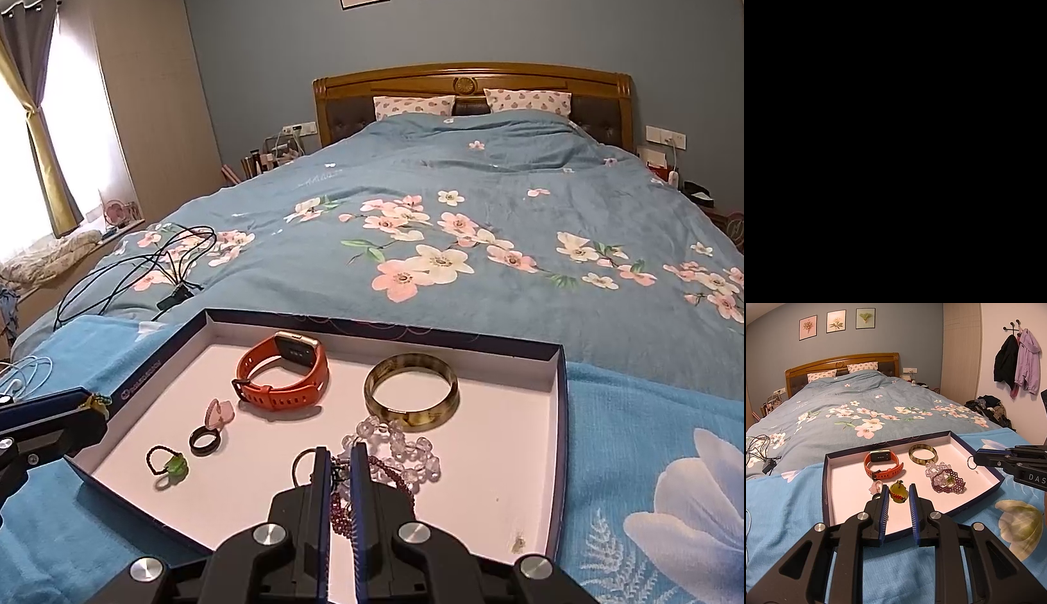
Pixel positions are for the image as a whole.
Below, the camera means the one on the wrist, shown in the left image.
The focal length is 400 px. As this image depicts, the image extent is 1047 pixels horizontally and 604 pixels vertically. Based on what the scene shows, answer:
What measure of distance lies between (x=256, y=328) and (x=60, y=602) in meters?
0.26

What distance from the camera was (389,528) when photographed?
0.08 meters

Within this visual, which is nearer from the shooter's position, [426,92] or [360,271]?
[360,271]

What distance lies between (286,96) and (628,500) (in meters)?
2.71

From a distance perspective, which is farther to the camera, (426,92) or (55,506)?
(426,92)

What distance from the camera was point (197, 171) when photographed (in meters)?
2.57

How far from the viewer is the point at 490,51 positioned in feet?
5.75

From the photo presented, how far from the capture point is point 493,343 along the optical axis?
253 mm

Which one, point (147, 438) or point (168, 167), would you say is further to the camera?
point (168, 167)

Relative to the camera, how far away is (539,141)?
1.46 m

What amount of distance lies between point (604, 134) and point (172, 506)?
85.92 inches

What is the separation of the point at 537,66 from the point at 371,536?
221.3 centimetres

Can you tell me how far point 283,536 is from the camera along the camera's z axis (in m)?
0.07

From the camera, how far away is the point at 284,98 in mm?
2343

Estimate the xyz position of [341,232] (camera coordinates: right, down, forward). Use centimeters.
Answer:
(-4.9, -11.5, 63.6)

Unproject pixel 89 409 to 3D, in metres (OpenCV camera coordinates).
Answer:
(-0.121, 0.043, 0.133)

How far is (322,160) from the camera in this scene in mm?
1553

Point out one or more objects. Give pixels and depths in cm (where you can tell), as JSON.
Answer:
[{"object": "small green charm", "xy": [170, 466], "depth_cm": 20.8}, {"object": "thin metal ring", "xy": [296, 466]}, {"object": "amber bangle", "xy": [411, 392]}, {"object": "black ring", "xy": [206, 441]}, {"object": "dark blue tray", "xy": [502, 463], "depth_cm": 19.9}, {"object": "orange smartwatch", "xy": [287, 377]}]
